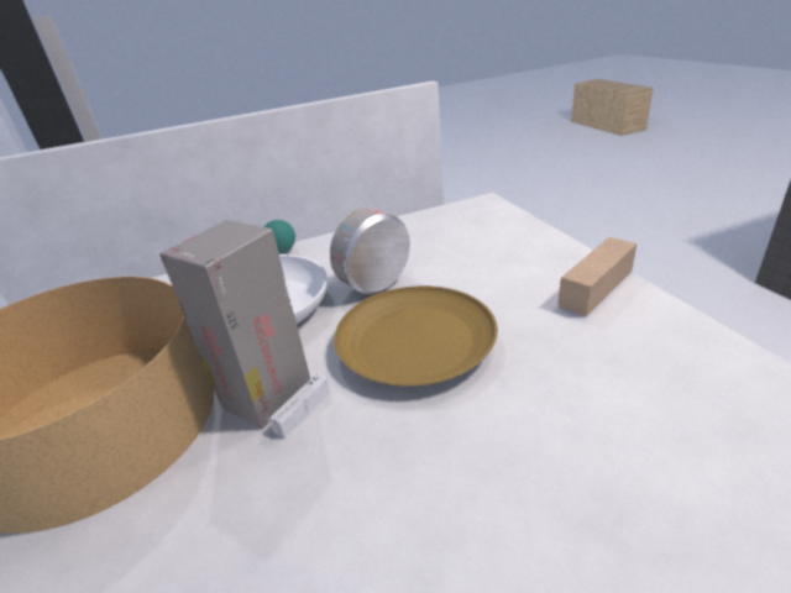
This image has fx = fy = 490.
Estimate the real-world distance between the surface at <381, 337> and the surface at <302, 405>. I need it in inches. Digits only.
4.1
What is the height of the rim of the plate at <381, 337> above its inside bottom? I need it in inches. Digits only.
0.5
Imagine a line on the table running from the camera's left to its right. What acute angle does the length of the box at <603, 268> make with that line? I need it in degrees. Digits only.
46
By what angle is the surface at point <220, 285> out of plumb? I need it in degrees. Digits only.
0
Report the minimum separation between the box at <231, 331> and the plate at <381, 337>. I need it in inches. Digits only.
1.0
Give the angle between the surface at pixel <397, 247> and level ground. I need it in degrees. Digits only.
90
